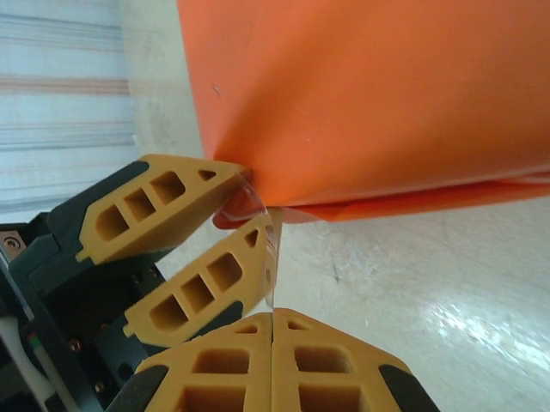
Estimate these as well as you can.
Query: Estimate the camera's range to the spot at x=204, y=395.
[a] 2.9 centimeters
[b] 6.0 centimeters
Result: [b] 6.0 centimeters
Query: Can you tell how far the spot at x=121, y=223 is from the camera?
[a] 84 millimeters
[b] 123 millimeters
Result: [b] 123 millimeters
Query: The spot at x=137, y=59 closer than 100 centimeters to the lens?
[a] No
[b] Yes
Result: [b] Yes
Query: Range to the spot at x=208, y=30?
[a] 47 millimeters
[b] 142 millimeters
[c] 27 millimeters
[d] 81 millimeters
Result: [b] 142 millimeters
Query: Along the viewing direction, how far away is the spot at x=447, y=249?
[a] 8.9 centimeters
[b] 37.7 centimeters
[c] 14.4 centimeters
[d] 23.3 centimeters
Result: [c] 14.4 centimeters
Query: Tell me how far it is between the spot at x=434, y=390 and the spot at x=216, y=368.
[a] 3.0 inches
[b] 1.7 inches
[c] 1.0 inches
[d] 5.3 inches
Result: [d] 5.3 inches
